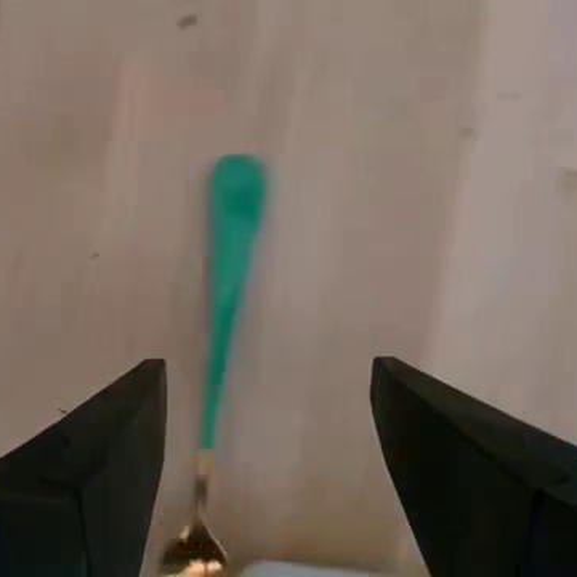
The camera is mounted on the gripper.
The teal-green handle @ (x=238, y=193): nearer than 6 inches to the end effector's fingertips?
[a] Yes
[b] No
-> a
